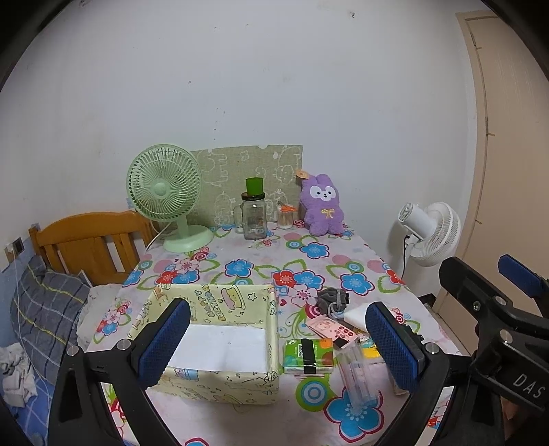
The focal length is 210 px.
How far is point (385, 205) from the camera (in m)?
0.838
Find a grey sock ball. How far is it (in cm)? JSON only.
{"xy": [331, 298], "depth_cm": 37.5}
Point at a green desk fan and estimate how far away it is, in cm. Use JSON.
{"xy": [168, 195], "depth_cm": 48.0}
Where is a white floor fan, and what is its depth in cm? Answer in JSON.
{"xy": [430, 233], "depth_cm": 69.1}
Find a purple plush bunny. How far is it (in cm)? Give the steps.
Position in the image: (324, 205)
Endpoints: (305, 209), (339, 201)
Size in pixels = sqrt((339 - 305)**2 + (209 - 201)**2) = 35 px
Actual size ~ 11.9 cm
Depth = focal length * actual size / size in pixels = 210 * 11.9 / 35 = 71.4 cm
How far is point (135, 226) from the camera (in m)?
0.684
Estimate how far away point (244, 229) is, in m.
0.650
